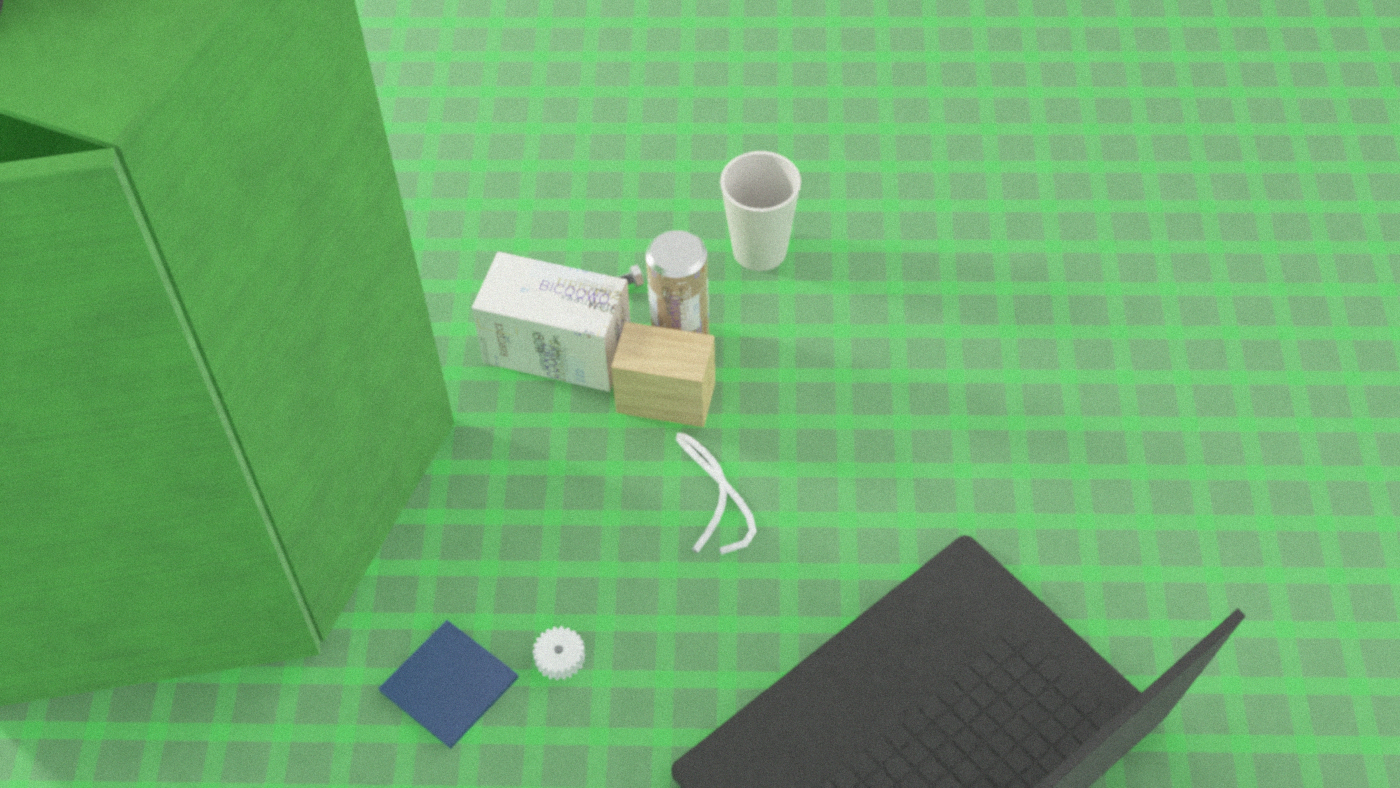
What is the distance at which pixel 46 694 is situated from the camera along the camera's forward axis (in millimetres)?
1476

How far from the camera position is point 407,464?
156.0cm

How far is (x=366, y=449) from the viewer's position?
146.8 centimetres

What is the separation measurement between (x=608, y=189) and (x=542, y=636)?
0.50m

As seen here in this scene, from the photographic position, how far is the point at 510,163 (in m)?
1.81

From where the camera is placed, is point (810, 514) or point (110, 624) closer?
point (110, 624)

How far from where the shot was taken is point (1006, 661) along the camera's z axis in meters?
1.47

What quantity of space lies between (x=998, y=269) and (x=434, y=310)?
0.54 metres

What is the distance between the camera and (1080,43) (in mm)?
1892

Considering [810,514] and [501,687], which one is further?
[810,514]

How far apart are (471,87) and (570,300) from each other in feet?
1.24

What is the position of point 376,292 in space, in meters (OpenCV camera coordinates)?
(-0.249, -0.078, 1.394)

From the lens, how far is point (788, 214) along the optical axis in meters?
1.66

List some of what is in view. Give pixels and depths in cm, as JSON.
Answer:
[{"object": "gear", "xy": [562, 646], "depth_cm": 148.7}, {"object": "can", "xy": [678, 282], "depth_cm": 156.4}]

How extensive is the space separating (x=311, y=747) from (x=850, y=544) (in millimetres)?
477

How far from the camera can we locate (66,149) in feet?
4.67

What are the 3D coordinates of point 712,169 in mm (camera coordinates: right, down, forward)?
(12, -223, 1802)

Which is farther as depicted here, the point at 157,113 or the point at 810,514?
the point at 810,514
